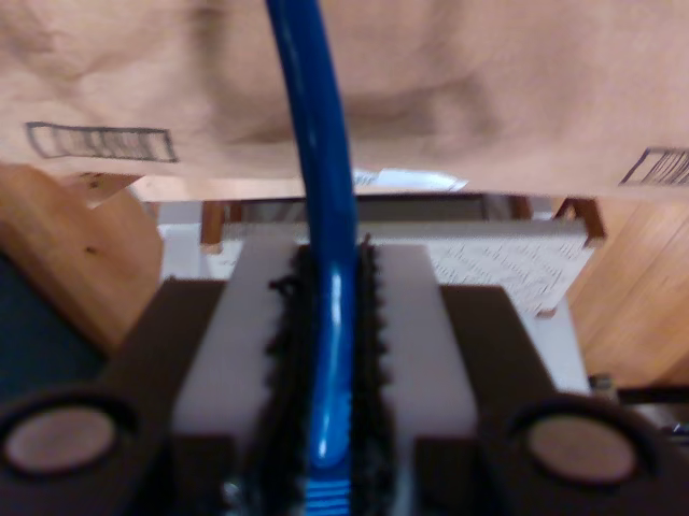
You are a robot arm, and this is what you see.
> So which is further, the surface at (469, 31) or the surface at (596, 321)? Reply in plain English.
For the surface at (469, 31) versus the surface at (596, 321), the deeper object is the surface at (596, 321).
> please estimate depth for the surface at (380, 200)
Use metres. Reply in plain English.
Seen from the camera, the surface at (380, 200) lies at a depth of 1.83 meters.
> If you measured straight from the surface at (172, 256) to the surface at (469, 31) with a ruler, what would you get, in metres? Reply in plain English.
The surface at (469, 31) lies at a distance from the surface at (172, 256) of about 1.65 meters.
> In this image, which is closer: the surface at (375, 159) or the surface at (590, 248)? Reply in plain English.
Between the surface at (375, 159) and the surface at (590, 248), the one closer to the camera is the surface at (375, 159).
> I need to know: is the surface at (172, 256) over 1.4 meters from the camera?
yes
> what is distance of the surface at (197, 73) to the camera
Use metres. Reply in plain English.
From where the picture was taken, the surface at (197, 73) is about 0.33 meters away.
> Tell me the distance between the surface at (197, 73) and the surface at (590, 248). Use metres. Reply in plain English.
The distance of the surface at (197, 73) from the surface at (590, 248) is about 1.28 meters.
